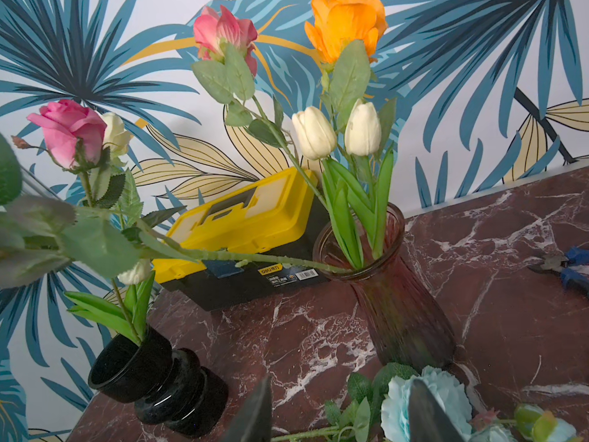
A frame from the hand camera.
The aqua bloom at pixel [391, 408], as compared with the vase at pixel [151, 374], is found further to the right in the image.
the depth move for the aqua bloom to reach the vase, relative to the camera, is farther
